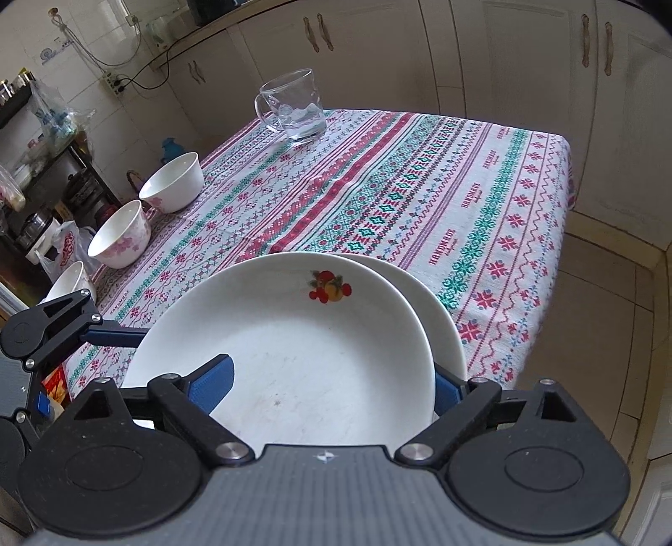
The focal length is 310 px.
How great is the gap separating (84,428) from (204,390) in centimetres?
5.5

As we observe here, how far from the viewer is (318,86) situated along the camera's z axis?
0.973 m

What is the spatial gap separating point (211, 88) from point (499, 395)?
173.1cm

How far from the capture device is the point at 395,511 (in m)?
0.041

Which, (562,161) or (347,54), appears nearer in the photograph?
(562,161)

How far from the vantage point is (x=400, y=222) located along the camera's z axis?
0.266 meters

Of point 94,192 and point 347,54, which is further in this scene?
point 94,192

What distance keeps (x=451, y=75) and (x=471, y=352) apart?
0.844 meters

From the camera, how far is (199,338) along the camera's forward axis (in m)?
0.176

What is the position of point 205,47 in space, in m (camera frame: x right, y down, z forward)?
(-0.555, -1.117, 1.047)

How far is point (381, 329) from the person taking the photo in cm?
14.4

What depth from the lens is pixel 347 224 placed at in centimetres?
28.6

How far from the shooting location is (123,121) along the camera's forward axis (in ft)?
4.357

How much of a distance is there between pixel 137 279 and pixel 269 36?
105.6 centimetres

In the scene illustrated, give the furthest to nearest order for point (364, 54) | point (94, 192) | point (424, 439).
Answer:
point (94, 192)
point (364, 54)
point (424, 439)

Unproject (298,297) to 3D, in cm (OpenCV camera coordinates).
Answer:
(-1.5, 0.5, 17.4)

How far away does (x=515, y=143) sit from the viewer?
0.283m

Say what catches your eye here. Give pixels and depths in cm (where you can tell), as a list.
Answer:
- patterned tablecloth [420, 185]: 28.7 cm
- glass mug [294, 107]
